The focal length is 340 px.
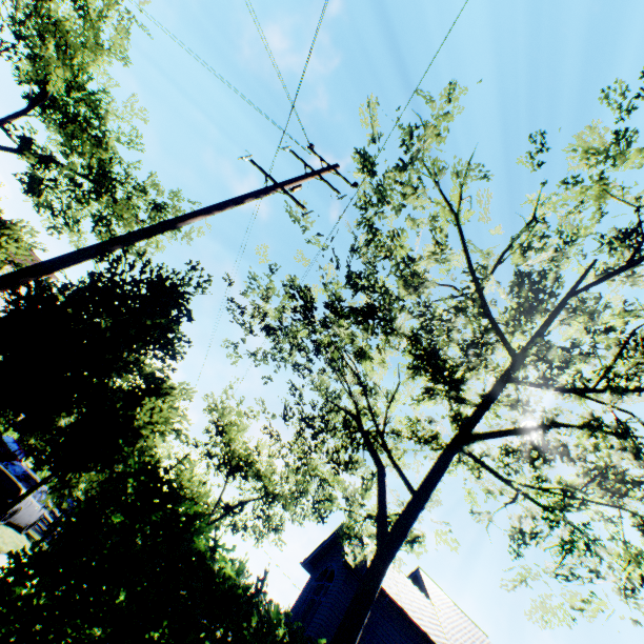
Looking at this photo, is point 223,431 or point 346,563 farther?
point 223,431

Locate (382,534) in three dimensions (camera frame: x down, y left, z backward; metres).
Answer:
(5.42, -1.54, -8.72)

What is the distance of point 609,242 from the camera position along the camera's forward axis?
24.1 feet

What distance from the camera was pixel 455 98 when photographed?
937 centimetres

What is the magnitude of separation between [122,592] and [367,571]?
515cm

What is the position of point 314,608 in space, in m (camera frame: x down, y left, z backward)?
(13.07, 0.37, -15.56)

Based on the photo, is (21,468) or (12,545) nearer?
(12,545)

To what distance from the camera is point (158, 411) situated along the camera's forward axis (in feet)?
43.1

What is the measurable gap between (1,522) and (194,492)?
1599 inches

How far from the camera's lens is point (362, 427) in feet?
40.5

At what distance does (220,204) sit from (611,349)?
1022 cm

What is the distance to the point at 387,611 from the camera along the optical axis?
15.0m

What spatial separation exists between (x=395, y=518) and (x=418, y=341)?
5.08 metres

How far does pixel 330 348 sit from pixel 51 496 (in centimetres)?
1099

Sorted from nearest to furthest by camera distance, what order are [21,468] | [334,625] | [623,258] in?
[623,258]
[21,468]
[334,625]

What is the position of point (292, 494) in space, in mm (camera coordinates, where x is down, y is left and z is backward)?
(19583, 3451, -38681)

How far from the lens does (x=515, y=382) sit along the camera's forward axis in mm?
8721

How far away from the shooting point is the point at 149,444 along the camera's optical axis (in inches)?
477

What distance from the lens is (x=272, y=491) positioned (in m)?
38.8

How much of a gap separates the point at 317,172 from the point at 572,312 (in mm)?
7618

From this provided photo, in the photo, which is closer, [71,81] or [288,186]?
[288,186]

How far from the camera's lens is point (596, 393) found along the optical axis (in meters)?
8.35

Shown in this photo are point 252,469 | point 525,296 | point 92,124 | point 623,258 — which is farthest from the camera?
point 252,469
